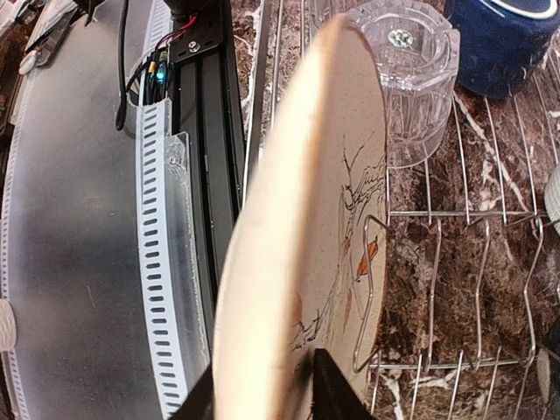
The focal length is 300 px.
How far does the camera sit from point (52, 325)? 31.1 cm
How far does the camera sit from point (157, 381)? 25.1 cm
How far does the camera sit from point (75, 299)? 30.2 cm
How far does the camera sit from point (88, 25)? 42.2 cm
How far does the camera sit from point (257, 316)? 6.0 cm
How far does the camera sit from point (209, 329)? 24.4 cm
